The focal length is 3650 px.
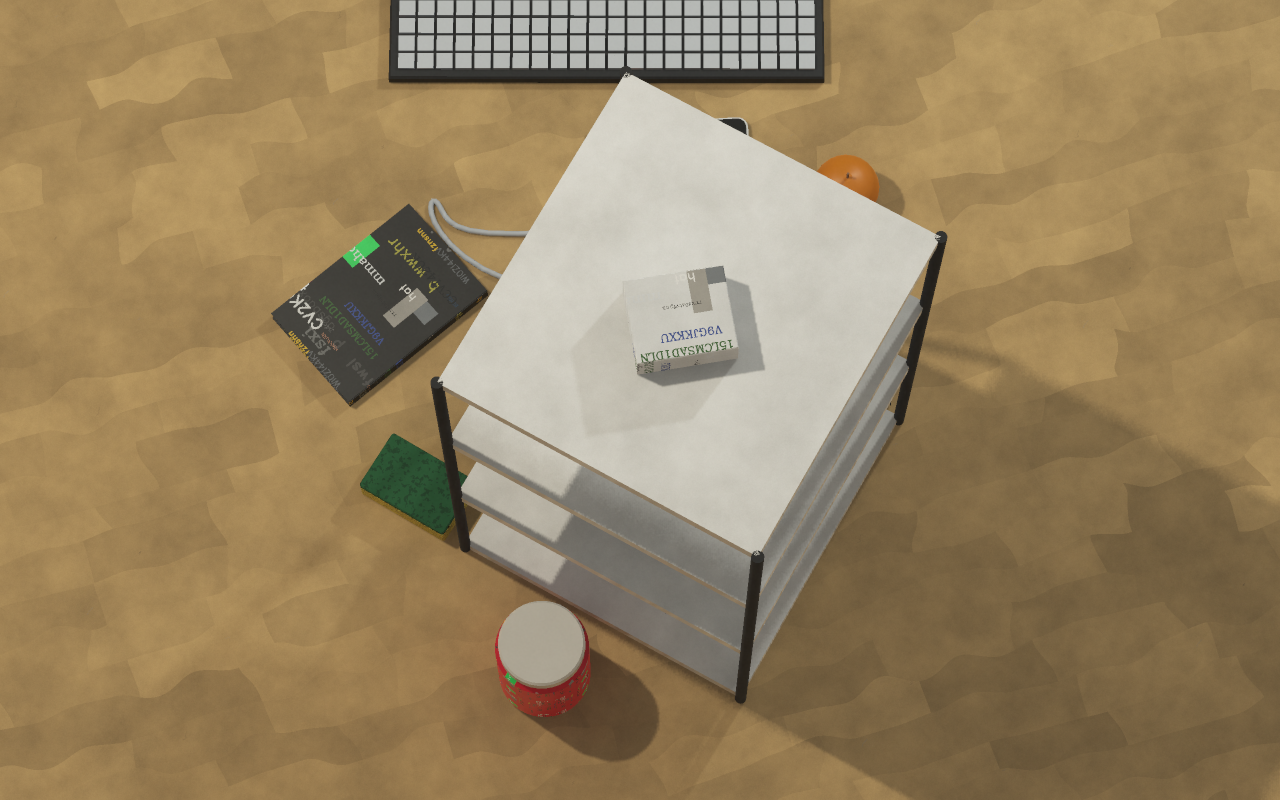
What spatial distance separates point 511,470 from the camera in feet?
10.36

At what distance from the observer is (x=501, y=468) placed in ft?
10.36

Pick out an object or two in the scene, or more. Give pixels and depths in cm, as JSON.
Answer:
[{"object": "jar", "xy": [543, 658], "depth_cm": 334.1}, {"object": "sponge", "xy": [412, 486], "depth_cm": 348.9}]

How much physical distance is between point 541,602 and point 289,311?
0.42 meters

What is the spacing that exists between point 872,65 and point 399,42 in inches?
18.62

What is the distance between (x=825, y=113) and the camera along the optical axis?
3.63 m

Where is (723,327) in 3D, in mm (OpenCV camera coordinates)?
(68, -59, 2987)

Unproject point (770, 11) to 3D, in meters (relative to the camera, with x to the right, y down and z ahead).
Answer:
(0.130, -0.388, 3.649)

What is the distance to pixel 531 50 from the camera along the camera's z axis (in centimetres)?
364.0

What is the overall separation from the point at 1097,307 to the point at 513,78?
2.037ft

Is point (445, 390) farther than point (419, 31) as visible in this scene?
No

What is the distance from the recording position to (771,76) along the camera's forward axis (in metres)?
3.63

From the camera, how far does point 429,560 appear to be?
3498 millimetres

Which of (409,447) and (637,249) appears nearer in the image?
(637,249)

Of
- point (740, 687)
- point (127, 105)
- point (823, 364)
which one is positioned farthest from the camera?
point (127, 105)

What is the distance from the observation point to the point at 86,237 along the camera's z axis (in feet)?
11.80

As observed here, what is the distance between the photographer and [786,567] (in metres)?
3.31

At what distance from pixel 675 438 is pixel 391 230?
683 mm
